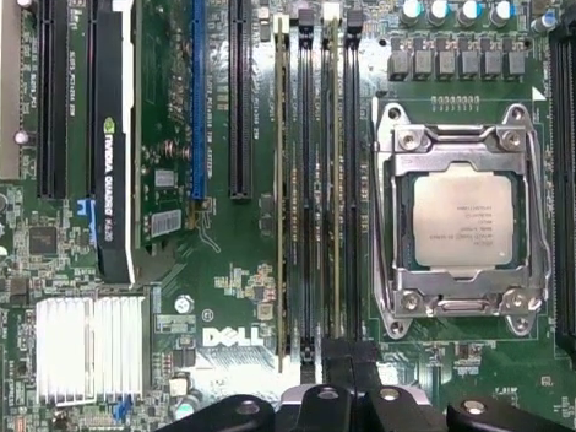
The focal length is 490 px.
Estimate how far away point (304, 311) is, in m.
0.210
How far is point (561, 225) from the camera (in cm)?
21.5
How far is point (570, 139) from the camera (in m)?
0.217
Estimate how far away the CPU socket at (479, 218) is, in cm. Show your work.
Physical size ≈ 7.5 cm
Edges: (373, 218), (543, 218)
Size in pixels = 543 - 373 = 170 px
Depth = focal length · physical size / size in pixels = 490 · 7.5 / 170 = 21.6 cm
